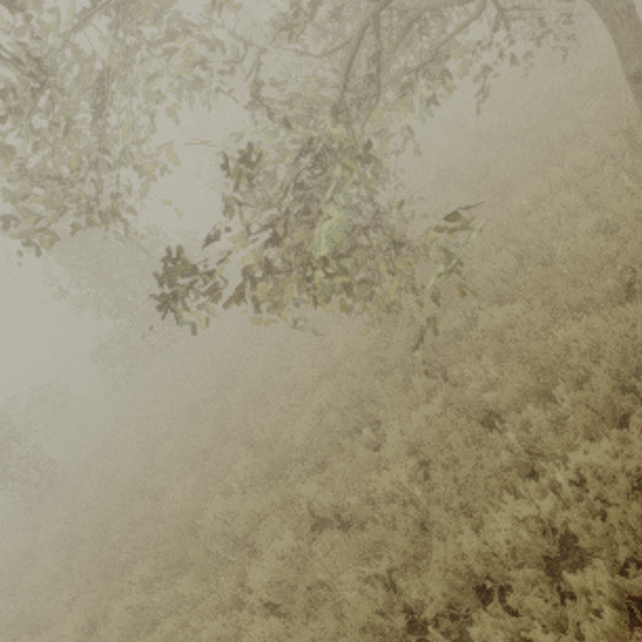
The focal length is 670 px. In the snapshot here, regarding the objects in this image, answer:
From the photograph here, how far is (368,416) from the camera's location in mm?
9524

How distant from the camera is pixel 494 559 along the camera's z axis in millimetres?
5121

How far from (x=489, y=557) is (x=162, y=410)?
13.4m

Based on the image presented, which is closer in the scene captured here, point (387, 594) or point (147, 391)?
point (387, 594)

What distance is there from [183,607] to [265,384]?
559 centimetres

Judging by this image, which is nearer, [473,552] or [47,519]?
[473,552]

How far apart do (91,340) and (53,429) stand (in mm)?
25678

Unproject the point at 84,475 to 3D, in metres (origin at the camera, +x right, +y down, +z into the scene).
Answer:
(-6.40, 4.40, 19.85)

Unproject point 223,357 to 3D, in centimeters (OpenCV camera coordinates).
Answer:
(-235, 101, 1777)

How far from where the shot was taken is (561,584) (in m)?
4.63

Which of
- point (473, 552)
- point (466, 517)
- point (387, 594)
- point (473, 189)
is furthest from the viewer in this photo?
point (473, 189)

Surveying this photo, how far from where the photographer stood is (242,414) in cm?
1276

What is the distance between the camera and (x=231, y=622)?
24.5 feet

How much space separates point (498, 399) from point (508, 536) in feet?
7.74

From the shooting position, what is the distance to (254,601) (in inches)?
274

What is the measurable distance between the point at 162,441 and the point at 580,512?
1293 centimetres

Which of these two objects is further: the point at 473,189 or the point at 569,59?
the point at 569,59

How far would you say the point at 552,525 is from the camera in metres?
4.95

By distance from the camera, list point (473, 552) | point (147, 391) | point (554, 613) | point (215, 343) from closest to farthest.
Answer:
point (554, 613), point (473, 552), point (215, 343), point (147, 391)

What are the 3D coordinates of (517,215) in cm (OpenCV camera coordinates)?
(313, -165, 1041)

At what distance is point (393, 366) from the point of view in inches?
362

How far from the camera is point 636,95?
25.3ft
